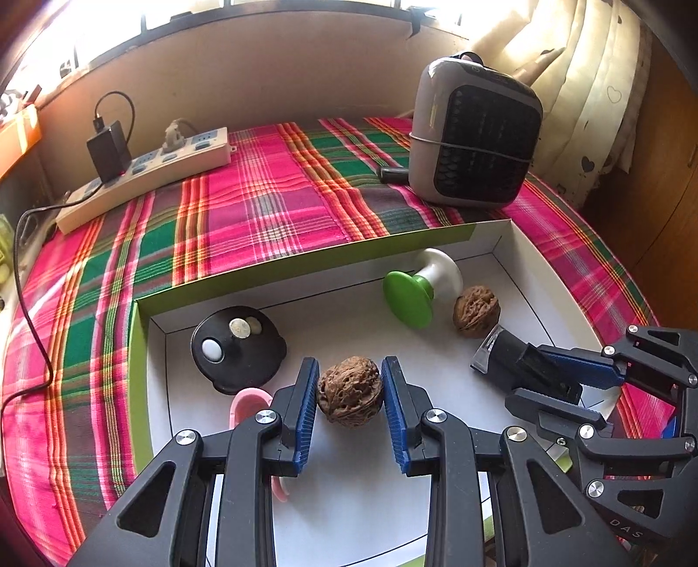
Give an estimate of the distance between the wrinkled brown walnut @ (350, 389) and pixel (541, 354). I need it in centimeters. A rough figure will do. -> About 10 centimeters, straight-line.
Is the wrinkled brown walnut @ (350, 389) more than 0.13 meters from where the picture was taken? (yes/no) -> no
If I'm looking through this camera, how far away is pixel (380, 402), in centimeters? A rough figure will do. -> Maybe 10 centimeters.
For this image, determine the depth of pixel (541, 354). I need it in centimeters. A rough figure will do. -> Roughly 11 centimeters.
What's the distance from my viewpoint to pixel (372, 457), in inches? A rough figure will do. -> Roughly 4 inches from the viewpoint.
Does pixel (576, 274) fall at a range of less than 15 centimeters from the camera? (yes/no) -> no
